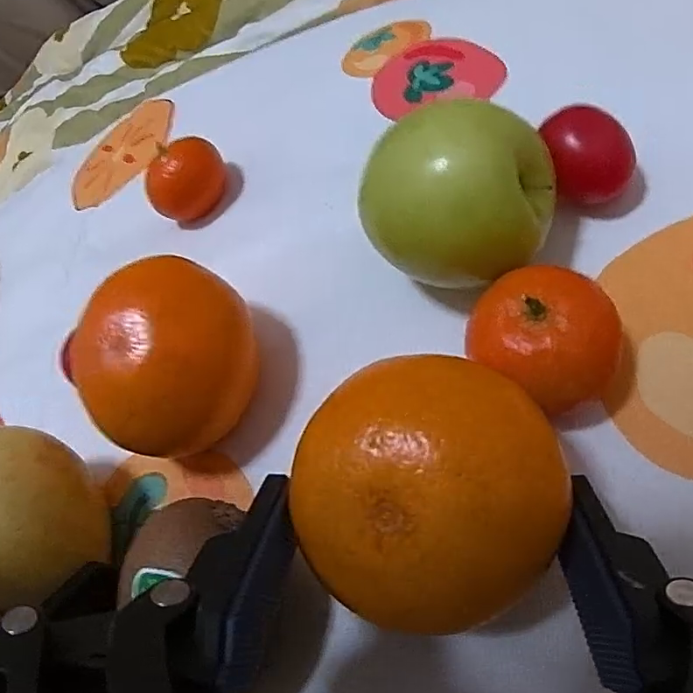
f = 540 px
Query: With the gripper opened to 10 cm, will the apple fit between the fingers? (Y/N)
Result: Y
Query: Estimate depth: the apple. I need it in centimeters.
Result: 12.5 cm
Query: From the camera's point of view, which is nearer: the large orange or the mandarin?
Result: The large orange
